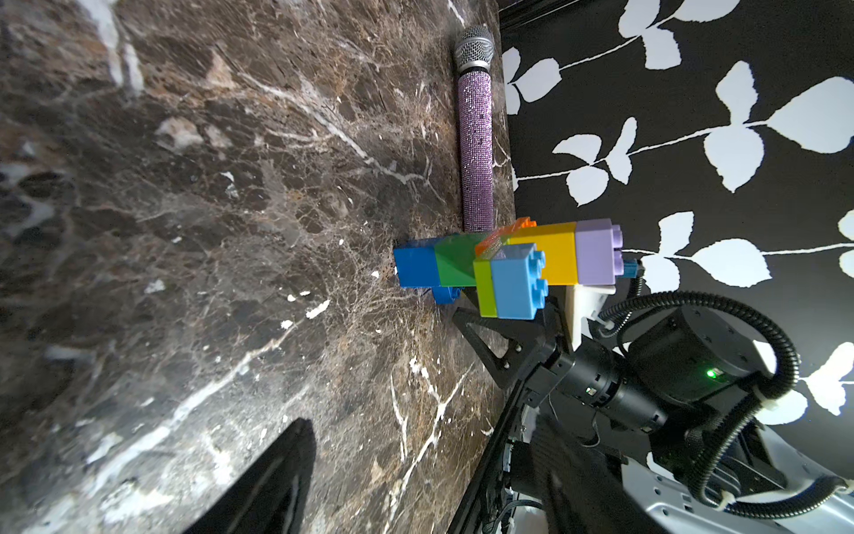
Input: In this image, should the gripper shift left or right to widen the gap between itself and the toy building block at (508, 264)?
Output: left
Input: If the robot moves its gripper to the right, does the gripper move away from the glittery pink microphone?
Output: no
Input: Say the robot moves its gripper 6 inches forward in the direction it's pointing. Would the fingertips end up short of where they'd be level with the toy building block at (508, 264)?
Output: no
Input: Picture-wise, does getting the glittery pink microphone to the toy building block at (508, 264) require moving it down or up?
Output: down
Input: In camera depth, does carrying the toy building block at (508, 264) to the glittery pink microphone take it farther from the lens or closer to the lens?
Output: farther
